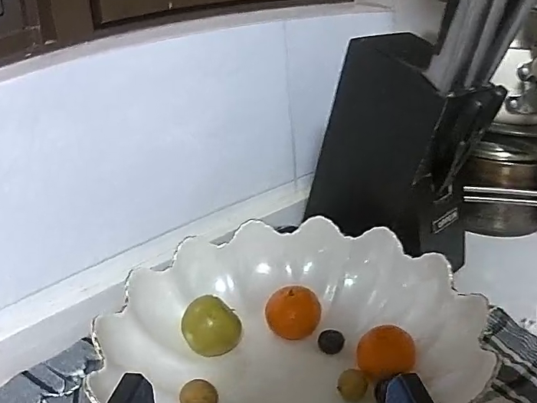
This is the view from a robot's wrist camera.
Prompt: Working leftmost-first in the camera view, which should be grasped before the other, the black knife block seen at 391,139 or the green plum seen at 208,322?
Response: The green plum

Prompt: In a mirror-image copy of the picture, is the green plum farther left than the black knife block seen at 391,139?
Response: No

